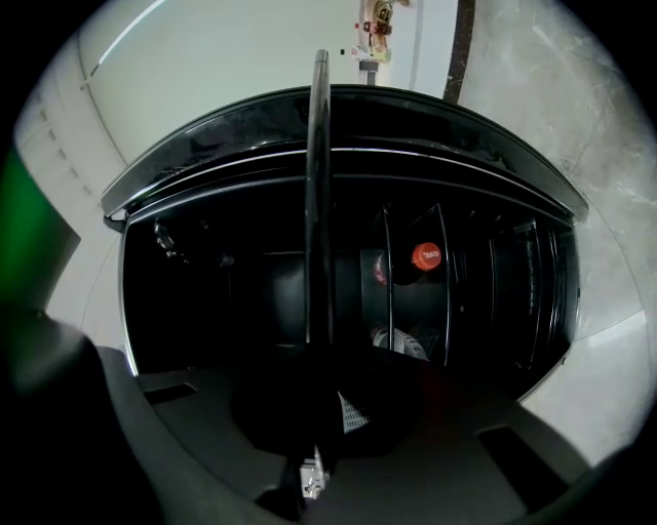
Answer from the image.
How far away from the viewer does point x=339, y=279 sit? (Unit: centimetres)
41.9 centimetres.
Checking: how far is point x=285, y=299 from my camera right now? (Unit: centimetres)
43.3 centimetres.
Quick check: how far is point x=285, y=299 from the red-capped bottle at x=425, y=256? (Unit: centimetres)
38.2 centimetres.
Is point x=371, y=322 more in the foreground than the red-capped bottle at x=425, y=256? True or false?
False.
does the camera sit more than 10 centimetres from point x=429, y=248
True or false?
True.
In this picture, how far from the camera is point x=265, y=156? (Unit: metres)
0.118 metres.
